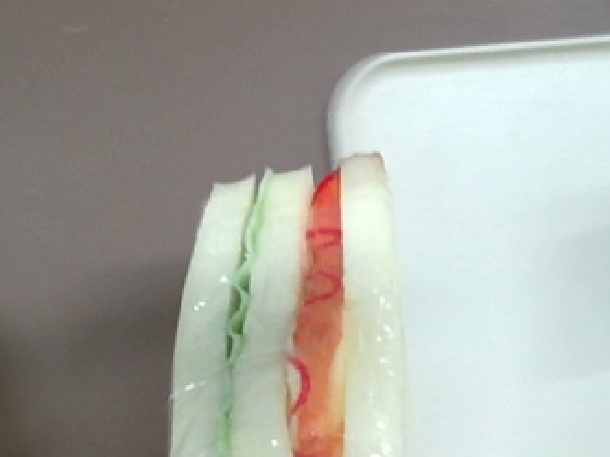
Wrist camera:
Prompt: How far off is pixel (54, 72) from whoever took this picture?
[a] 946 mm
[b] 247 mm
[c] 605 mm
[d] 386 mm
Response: [d]

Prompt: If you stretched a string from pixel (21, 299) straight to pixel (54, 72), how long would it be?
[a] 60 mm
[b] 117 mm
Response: [b]

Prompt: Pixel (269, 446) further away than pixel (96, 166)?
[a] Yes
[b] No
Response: [b]

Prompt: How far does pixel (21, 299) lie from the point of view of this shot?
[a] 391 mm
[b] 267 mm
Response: [a]

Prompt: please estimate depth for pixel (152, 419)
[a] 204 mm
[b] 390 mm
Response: [b]

